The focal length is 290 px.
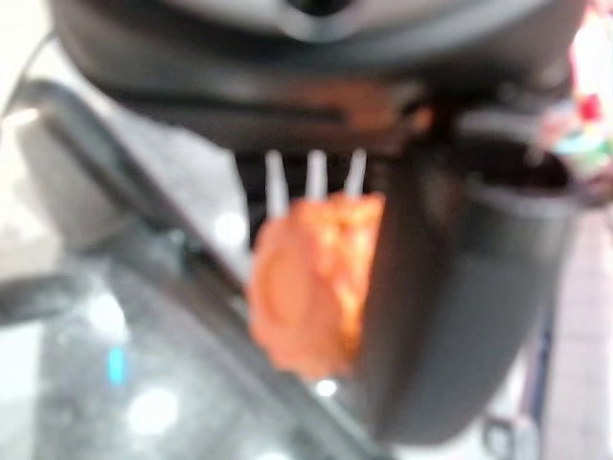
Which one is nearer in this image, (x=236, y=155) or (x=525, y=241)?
(x=525, y=241)

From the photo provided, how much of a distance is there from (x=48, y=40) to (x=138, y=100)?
210mm

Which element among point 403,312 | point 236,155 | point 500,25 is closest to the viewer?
point 500,25

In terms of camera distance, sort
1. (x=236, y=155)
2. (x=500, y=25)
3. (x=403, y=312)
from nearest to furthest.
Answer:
1. (x=500, y=25)
2. (x=403, y=312)
3. (x=236, y=155)

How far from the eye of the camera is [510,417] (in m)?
0.439

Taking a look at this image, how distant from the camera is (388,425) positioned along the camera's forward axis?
75 millimetres

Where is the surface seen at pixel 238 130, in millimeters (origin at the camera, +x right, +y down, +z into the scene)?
(-19, -25, 66)

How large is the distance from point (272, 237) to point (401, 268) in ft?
0.262

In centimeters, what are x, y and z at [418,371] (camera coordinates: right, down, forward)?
(2.1, 2.8, 6.2)

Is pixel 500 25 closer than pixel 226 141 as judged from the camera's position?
Yes

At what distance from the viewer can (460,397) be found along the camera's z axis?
0.066 metres

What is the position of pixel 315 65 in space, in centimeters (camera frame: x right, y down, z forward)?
(-0.1, -2.5, 4.1)

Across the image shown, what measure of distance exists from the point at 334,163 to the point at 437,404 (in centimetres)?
9.7

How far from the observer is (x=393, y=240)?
64 mm

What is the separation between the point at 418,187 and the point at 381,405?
0.055 metres

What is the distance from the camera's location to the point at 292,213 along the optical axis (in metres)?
0.129

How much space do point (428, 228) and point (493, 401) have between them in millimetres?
48

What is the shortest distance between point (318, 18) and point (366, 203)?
0.311ft

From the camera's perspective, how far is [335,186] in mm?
139

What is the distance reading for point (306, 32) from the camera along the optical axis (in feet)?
0.126

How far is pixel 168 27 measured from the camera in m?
0.038

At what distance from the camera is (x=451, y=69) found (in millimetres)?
43
